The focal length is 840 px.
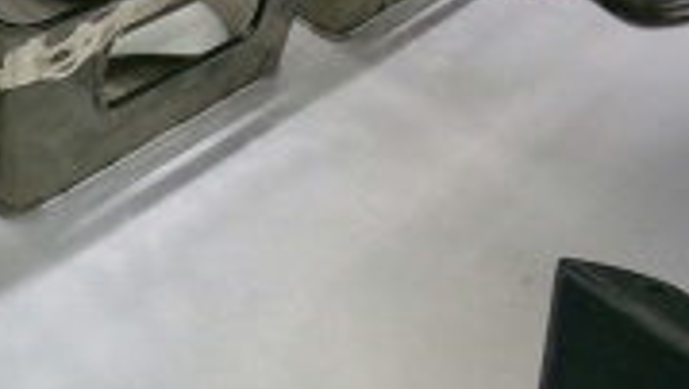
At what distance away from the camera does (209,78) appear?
12.48 inches

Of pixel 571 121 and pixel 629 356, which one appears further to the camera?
pixel 571 121

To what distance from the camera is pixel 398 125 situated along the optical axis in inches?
14.30

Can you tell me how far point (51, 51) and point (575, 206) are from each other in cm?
22.1

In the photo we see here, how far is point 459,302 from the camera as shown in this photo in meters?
0.30

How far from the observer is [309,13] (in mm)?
392

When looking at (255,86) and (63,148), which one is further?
(255,86)

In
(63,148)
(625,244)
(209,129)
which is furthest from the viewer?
(625,244)

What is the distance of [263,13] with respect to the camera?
319 mm

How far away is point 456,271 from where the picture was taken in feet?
1.02

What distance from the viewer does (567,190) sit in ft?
1.20

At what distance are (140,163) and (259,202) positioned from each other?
46 mm

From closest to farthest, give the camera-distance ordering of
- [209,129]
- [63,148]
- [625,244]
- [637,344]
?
[637,344] < [63,148] < [209,129] < [625,244]

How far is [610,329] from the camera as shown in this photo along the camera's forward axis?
92mm

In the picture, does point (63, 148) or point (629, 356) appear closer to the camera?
point (629, 356)

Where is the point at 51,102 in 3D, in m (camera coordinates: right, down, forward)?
(-0.088, -0.028, 0.243)

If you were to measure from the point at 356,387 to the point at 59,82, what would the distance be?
13.0cm

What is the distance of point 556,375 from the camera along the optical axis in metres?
0.10

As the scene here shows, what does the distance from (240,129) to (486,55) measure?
14.5 cm

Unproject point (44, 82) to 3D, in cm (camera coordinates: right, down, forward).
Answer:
(-8.7, -3.3, 23.5)

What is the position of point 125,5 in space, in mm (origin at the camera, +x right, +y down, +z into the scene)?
(-64, -56, 242)

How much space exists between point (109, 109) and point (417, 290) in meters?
0.12

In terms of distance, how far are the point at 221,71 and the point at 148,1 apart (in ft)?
0.24
